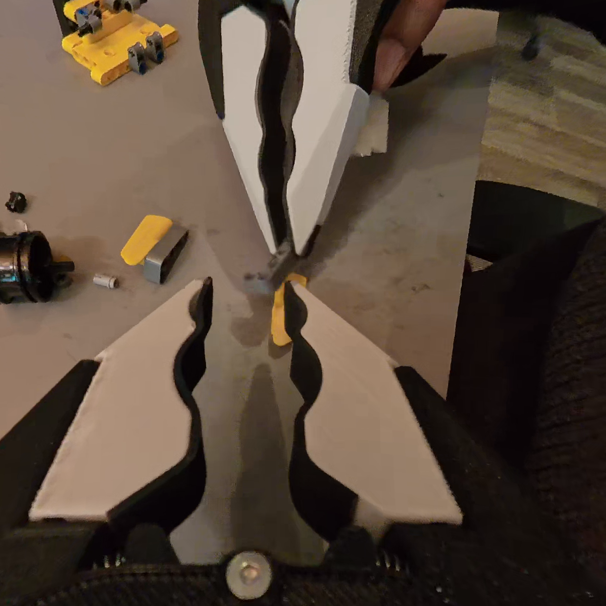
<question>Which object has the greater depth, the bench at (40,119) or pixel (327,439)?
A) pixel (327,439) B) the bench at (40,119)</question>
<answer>B) the bench at (40,119)</answer>
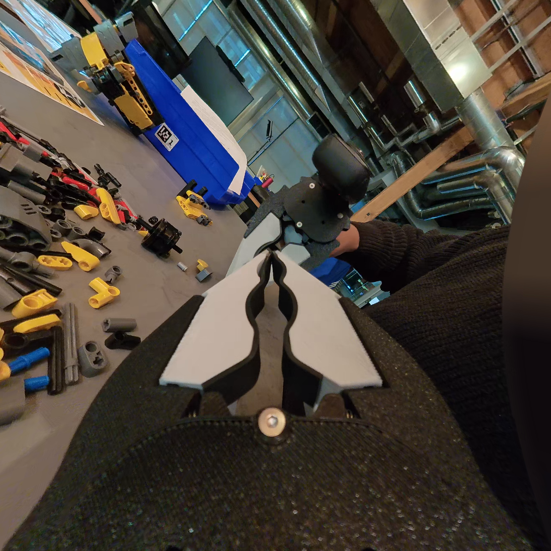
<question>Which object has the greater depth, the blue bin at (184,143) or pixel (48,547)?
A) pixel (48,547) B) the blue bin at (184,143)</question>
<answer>B) the blue bin at (184,143)</answer>
